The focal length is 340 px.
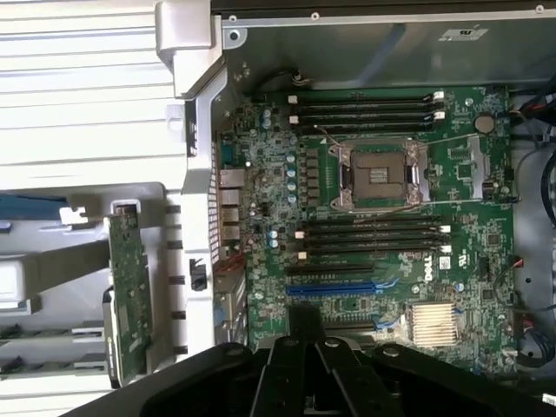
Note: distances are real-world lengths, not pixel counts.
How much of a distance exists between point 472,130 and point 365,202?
0.443 ft

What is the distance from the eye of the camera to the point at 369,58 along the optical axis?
0.930ft

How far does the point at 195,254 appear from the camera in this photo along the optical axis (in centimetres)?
20.9

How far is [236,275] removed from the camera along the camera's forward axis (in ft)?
0.997

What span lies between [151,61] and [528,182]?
42.7cm

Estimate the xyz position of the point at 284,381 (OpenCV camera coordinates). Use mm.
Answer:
(2, 42, 84)

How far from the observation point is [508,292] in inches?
14.04

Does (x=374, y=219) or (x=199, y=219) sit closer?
(x=199, y=219)

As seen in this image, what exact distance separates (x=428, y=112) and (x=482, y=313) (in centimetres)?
21.8

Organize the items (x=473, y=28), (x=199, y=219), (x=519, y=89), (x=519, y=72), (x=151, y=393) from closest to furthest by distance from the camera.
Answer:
1. (x=151, y=393)
2. (x=199, y=219)
3. (x=473, y=28)
4. (x=519, y=72)
5. (x=519, y=89)

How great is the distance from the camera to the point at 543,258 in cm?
35.7

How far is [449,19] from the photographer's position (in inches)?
8.34

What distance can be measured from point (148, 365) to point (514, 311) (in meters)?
0.375

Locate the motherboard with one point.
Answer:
(278, 199)

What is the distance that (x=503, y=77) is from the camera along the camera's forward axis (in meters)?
0.333

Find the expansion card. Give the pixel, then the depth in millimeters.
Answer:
(129, 295), 318 millimeters

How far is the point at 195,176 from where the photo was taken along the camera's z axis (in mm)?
218

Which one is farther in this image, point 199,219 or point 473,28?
point 473,28

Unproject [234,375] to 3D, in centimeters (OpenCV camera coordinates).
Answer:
(-1.2, 4.5, 9.4)
